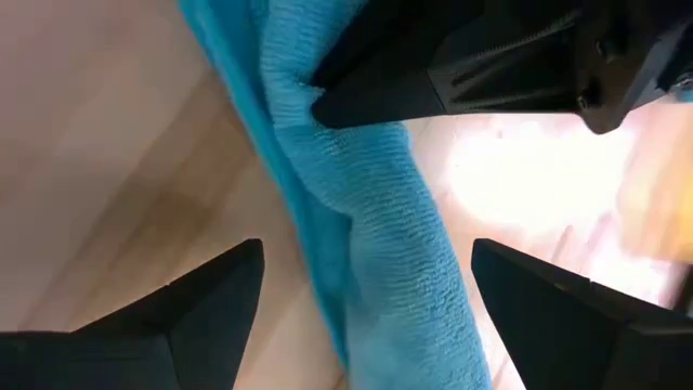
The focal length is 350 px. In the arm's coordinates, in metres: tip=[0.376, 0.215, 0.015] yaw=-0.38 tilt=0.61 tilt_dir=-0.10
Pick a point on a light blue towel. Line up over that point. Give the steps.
Light blue towel: at (391, 296)
Where the gripper would land: (323, 226)
Error right in the image ≈ 0.011 m
Error up in the image ≈ -0.020 m
Image right, in the arm's axes = (cos(yaw), sin(yaw)) = (cos(-0.38), sin(-0.38)) = (0.929, -0.371)
Image up, in the arm's axes = (-sin(yaw), cos(yaw)) = (0.371, 0.929)
Move = error right × image right + error up × image up = 0.011 × (0.929, -0.371) + (-0.020) × (0.371, 0.929) = (0.003, -0.023) m
New position = tip + move = (0.376, 0.215) + (0.003, -0.023) = (0.379, 0.192) m
Length of the move = √(0.003² + (-0.023)²) = 0.023 m
Already lined up (within 0.02 m)? 0.023 ≥ 0.02, so no
